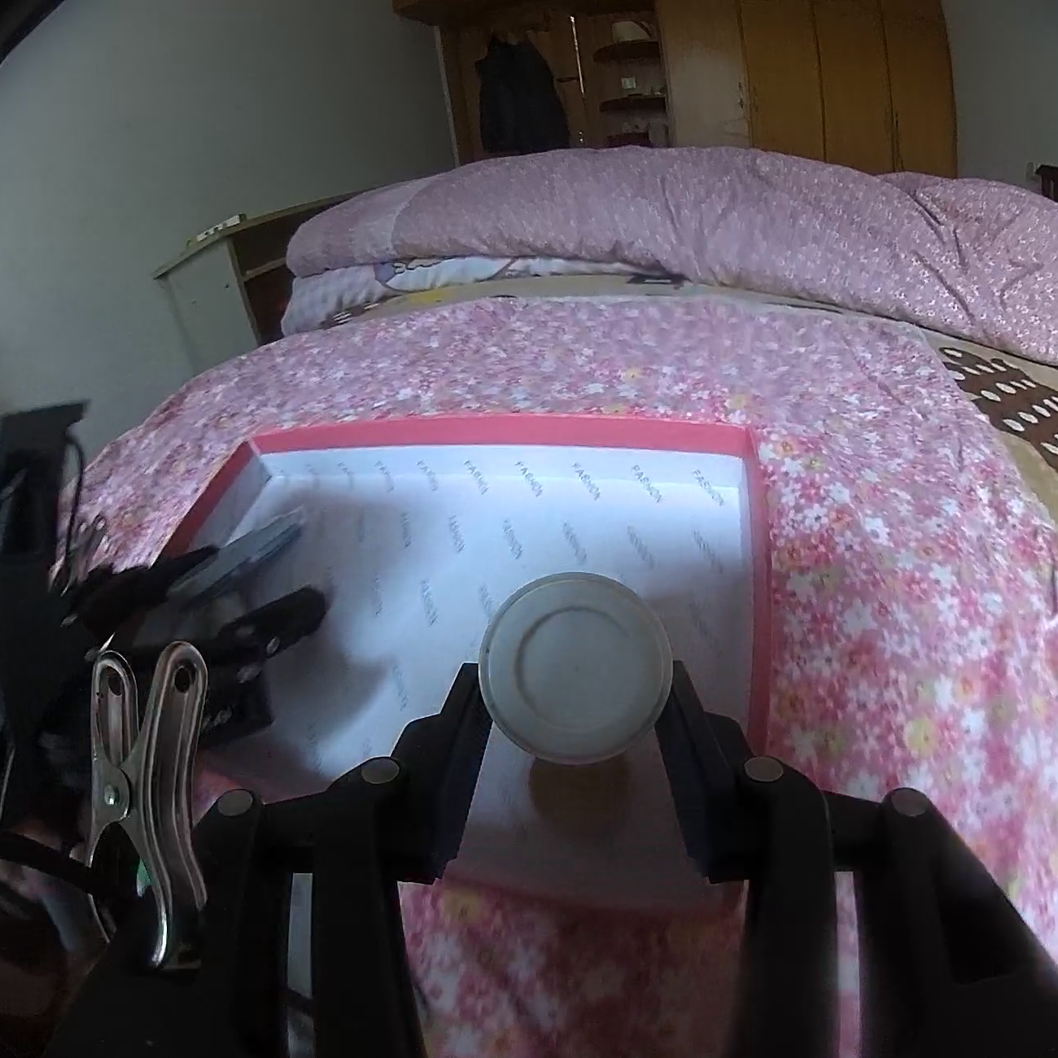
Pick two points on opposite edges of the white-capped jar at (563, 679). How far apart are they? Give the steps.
Actual span: about 4.0 cm
Endpoints: (506, 736), (642, 601)
Apparent span = sqrt((642 - 506)^2 + (736 - 601)^2) = 192 px
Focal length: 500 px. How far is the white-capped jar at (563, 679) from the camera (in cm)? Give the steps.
Depth = focal length * actual span / apparent span = 500 * 4.0 / 192 = 10.4 cm
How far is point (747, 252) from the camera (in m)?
0.528
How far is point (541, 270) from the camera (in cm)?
65.8
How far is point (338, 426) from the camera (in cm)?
23.8
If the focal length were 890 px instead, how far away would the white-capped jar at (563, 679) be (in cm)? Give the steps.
Depth = focal length * actual span / apparent span = 890 * 4.0 / 192 = 18.5 cm
